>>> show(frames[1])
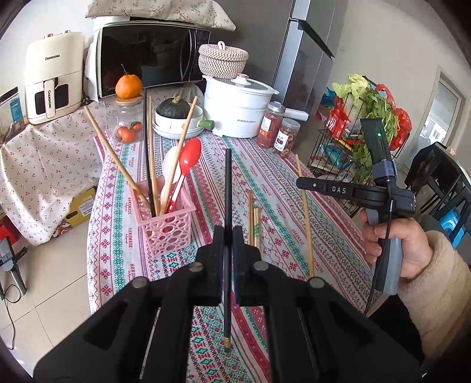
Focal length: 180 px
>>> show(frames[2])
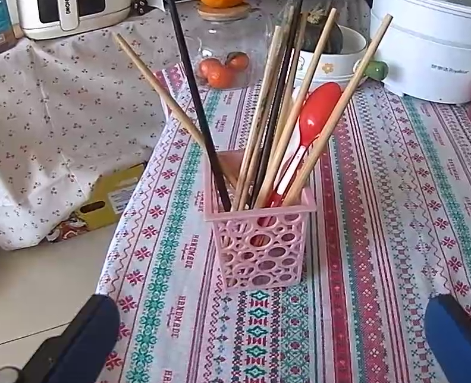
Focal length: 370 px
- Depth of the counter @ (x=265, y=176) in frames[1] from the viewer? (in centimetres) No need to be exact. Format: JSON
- {"result_cm": 47}
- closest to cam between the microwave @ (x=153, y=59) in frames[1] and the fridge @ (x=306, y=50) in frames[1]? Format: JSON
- {"result": "microwave"}
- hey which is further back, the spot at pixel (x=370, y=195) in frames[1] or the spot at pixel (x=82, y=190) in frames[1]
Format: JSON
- {"result": "spot at pixel (x=82, y=190) in frames[1]"}
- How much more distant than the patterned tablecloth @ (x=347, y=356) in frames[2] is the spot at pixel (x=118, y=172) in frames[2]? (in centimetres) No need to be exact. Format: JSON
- {"result_cm": 46}
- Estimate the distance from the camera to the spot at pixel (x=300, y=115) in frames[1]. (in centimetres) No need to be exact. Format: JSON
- {"result_cm": 65}
